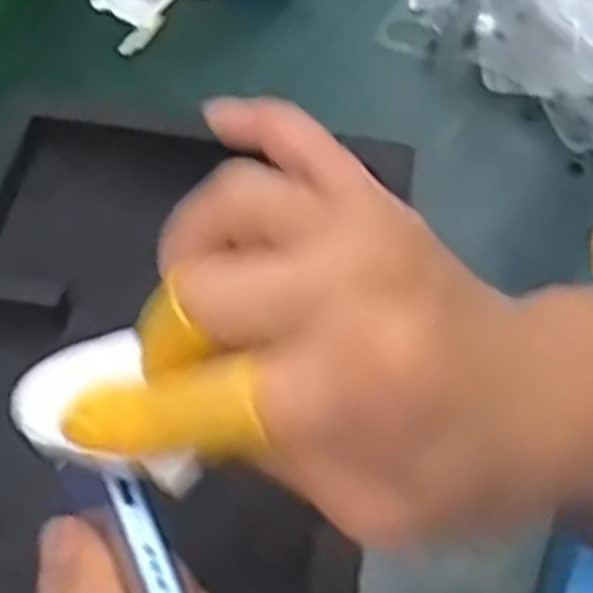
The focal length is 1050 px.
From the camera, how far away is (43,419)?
27.5cm

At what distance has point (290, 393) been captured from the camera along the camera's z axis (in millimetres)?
245

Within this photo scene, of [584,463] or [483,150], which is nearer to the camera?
[584,463]

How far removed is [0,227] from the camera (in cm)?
50.7

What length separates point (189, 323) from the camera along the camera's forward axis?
0.258 m

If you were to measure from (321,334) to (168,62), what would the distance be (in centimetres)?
42.0

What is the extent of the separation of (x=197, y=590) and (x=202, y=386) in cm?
6.4

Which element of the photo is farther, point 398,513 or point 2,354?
point 2,354

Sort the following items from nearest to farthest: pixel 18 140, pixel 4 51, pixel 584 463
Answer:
pixel 584 463
pixel 18 140
pixel 4 51

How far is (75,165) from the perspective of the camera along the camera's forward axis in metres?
0.536

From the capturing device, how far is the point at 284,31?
2.128ft

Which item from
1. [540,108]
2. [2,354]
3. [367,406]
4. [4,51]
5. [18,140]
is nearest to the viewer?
[367,406]

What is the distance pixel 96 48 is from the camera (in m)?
0.624

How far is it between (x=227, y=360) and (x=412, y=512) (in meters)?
0.059

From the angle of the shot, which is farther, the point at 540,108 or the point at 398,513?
the point at 540,108

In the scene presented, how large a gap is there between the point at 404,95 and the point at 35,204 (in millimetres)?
234

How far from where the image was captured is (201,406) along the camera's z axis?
25.4 cm

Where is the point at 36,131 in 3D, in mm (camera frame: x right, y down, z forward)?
(-138, -87, 542)

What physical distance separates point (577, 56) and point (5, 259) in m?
0.342

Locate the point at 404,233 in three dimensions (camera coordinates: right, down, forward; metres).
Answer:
(0.028, -0.016, 0.269)

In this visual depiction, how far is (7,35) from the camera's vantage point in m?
0.665

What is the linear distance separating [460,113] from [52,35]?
0.848ft

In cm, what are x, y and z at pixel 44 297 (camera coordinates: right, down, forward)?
(-11.6, 0.1, 47.6)
